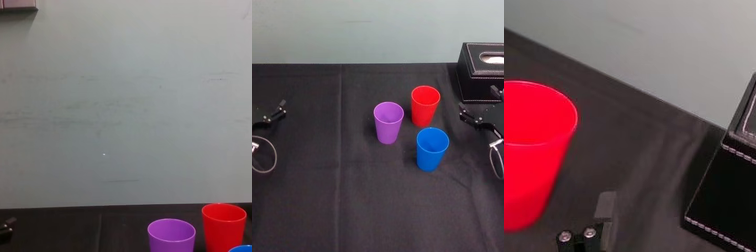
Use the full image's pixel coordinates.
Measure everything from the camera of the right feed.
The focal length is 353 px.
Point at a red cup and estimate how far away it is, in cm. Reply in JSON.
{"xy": [519, 153], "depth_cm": 18.2}
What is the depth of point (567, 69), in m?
0.421
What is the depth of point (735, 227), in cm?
25.3
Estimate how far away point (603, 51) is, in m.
0.764
